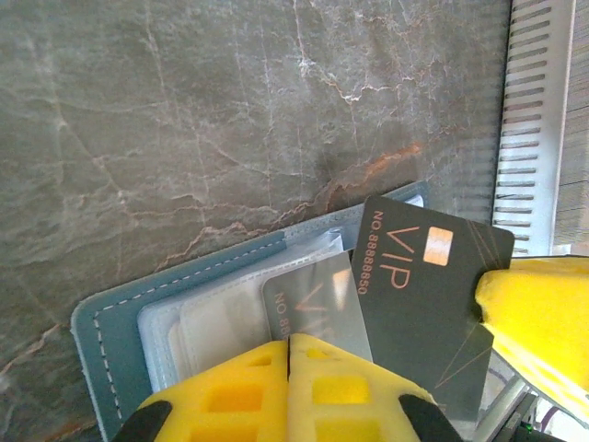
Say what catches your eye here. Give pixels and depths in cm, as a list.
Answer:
- black card [415,304]: 11.1 cm
- wallet [97,336]: 7.3 cm

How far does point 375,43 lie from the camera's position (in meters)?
0.143

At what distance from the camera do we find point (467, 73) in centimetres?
22.1

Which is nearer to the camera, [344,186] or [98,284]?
[98,284]

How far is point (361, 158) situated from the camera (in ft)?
0.464

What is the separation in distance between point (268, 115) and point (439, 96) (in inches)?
5.04

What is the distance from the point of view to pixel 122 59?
0.074 metres

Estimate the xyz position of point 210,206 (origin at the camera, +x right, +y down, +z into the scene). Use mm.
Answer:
(-20, -4, 92)

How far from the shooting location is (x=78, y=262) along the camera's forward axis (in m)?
0.071

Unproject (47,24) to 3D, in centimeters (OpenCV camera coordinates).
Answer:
(-4.4, -3.6, 6.5)

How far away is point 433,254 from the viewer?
4.38 inches

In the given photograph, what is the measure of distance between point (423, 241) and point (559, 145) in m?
0.202

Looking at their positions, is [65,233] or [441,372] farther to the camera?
[441,372]

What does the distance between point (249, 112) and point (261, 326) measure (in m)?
0.057

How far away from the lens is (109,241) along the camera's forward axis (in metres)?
0.075

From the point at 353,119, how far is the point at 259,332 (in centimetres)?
8.6

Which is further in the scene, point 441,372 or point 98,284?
point 441,372

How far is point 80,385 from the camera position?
0.237ft
